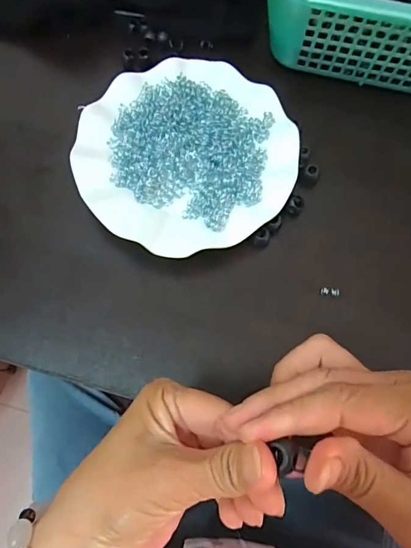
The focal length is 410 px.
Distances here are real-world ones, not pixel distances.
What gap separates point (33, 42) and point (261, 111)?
230mm

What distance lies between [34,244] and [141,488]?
227mm

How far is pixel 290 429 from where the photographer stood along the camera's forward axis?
17.9 centimetres

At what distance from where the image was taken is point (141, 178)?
0.350 m

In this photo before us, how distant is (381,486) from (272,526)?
1.103 feet

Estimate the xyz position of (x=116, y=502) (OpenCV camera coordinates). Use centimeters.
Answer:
(-4.0, 10.2, 18.3)

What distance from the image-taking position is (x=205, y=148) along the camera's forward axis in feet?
1.160

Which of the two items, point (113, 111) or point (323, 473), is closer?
point (323, 473)

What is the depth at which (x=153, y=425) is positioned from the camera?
0.682 feet

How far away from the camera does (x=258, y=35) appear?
15.90 inches

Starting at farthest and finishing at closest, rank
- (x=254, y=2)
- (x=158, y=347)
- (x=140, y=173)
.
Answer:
(x=254, y=2) → (x=140, y=173) → (x=158, y=347)

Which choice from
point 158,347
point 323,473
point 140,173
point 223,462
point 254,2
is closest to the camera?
point 323,473

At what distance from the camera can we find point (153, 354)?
1.021 feet

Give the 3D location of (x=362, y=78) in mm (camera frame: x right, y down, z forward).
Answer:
(145, -181, 382)

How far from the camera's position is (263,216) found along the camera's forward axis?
0.332 meters

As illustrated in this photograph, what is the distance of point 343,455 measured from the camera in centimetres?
17.6

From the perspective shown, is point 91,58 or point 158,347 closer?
point 158,347

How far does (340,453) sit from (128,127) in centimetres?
30.1

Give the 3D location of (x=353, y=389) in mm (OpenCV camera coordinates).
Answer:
(65, 51, 184)

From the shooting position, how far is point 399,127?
0.416 meters

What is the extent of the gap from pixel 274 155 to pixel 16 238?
0.747 feet

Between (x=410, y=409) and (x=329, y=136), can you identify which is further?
(x=329, y=136)

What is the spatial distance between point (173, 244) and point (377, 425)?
19.4 cm
